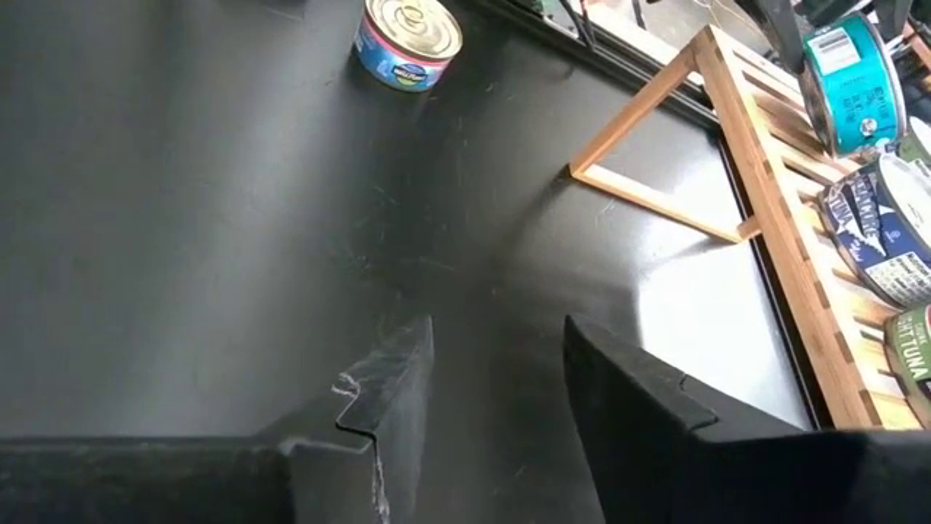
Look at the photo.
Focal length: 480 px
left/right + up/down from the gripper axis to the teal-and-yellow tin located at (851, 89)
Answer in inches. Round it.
Right: 8 inches, up: 2 inches.
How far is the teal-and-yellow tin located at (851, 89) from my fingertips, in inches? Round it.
11 inches.
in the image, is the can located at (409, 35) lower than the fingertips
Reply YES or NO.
NO.
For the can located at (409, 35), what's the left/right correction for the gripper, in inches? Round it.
Left: 2 inches.
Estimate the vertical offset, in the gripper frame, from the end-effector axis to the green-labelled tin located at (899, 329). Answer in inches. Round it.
Down: 2 inches.
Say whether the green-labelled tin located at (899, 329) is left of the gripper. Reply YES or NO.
NO.
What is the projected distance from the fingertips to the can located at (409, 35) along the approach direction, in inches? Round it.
13 inches.
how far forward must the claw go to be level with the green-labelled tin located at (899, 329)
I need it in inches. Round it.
4 inches.
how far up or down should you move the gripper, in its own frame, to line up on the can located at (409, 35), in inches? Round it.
Up: 4 inches.
